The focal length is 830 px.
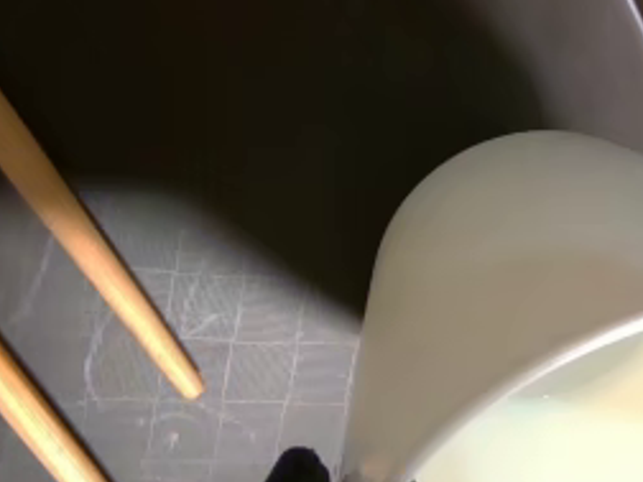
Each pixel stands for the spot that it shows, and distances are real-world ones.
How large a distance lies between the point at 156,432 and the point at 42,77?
6.7 cm

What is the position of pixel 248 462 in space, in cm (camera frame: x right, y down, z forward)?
(-1.4, 4.3, 16.2)

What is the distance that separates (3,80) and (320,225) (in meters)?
0.059

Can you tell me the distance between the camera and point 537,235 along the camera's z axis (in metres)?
0.092

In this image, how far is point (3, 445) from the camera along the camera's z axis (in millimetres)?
147

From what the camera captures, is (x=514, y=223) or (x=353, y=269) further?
(x=353, y=269)

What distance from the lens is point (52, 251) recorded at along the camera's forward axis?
0.454ft

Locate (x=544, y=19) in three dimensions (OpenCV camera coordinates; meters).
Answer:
(0.041, -0.041, 0.152)

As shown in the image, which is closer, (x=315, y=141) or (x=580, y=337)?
(x=580, y=337)

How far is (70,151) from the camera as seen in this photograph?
0.134 meters

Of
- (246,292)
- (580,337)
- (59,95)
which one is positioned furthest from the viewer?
(246,292)

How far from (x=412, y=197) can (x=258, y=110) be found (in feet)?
0.104

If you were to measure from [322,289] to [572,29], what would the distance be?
6.8cm

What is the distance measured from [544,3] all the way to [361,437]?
0.098m

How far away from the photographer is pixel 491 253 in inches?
3.69

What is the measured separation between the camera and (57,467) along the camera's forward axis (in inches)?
5.89

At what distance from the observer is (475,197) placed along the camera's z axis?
12.1 cm

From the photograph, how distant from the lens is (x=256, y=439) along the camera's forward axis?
0.529ft

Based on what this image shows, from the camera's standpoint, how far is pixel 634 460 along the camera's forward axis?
12.8 centimetres

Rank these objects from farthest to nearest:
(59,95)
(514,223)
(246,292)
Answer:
(246,292), (59,95), (514,223)

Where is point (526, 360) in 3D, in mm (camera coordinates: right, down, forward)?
(17, 10, 67)

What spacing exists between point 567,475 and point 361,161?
0.206ft

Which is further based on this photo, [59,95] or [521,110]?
[521,110]
